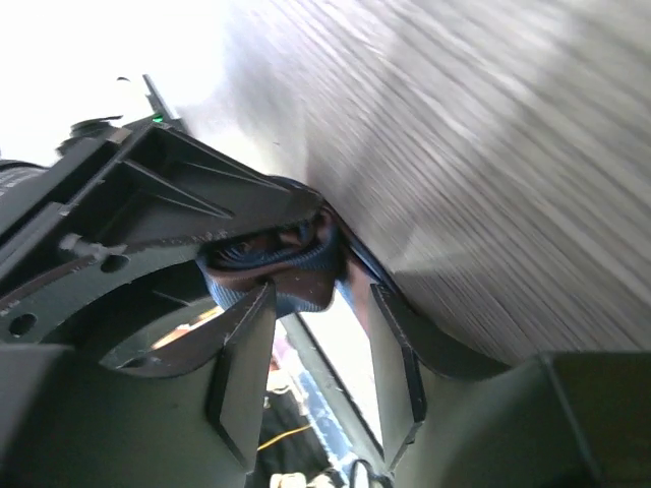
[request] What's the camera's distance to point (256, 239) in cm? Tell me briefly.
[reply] About 15.8 cm.
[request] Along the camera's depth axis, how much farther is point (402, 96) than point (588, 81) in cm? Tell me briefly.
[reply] Roughly 3.7 cm.
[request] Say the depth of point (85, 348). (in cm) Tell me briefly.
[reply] 17.1 cm from the camera.
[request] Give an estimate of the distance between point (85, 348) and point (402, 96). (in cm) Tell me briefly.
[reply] About 16.5 cm, straight-line.
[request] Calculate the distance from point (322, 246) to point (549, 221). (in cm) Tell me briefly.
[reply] Roughly 9.5 cm.
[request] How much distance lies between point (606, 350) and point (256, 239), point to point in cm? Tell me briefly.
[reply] ~11.8 cm
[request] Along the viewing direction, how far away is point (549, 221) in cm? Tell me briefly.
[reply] 7.2 cm, roughly.
